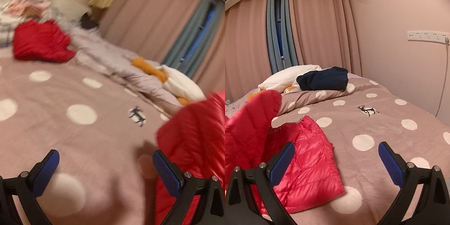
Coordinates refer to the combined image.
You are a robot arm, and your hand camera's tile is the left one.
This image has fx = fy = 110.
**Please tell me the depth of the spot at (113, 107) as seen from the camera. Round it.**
32 centimeters

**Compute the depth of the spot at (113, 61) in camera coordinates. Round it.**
58 centimeters

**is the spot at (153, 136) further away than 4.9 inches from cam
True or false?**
True

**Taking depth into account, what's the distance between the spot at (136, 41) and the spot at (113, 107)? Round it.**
116 centimeters

